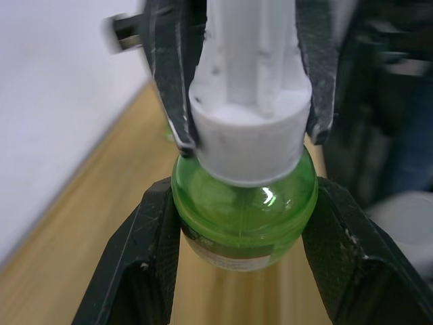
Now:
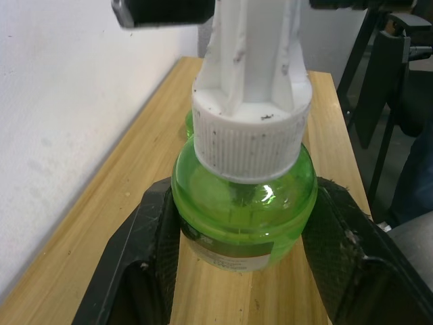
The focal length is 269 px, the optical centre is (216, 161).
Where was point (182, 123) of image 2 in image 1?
[161, 125]
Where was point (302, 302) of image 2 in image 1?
[260, 283]
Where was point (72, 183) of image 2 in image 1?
[56, 180]
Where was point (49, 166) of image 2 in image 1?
[33, 164]
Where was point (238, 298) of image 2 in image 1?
[204, 280]
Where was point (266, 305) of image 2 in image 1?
[228, 286]
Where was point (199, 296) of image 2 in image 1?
hidden
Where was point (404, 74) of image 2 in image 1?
[379, 79]
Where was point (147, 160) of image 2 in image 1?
[127, 159]
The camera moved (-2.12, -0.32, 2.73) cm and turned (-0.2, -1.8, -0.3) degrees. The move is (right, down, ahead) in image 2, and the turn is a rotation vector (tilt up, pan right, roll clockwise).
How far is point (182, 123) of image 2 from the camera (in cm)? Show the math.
In image 1: (161, 125)
Lens distortion: small
Corrected for the turn = (161, 125) rotated by (0.2, 1.8, 0.3) degrees = (170, 124)
Parallax in x = 170 − 182 = -12 px
Pixels from centre = 170 − 216 = -46 px
Depth = (focal length × move right − pixels from centre × move ahead) / parallax = (269 × (-2.12) − (-46) × 2.73) / (-12) = (-570.28 − (-125.58)) / (-12) = -444.7 / (-12) = 37.1 cm
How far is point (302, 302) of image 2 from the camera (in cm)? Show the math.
In image 1: (260, 283)
Lens distortion: small
Corrected for the turn = (260, 283) rotated by (0.2, 1.8, 0.3) degrees = (268, 283)
Parallax in x = 268 − 302 = -34 px
Pixels from centre = 268 − 216 = 52 px
Depth = (focal length × move right − pixels from centre × move ahead) / parallax = (269 × (-2.12) − 52 × 2.73) / (-34) = (-570.28 − 141.96) / (-34) = -712.24 / (-34) = 20.9 cm
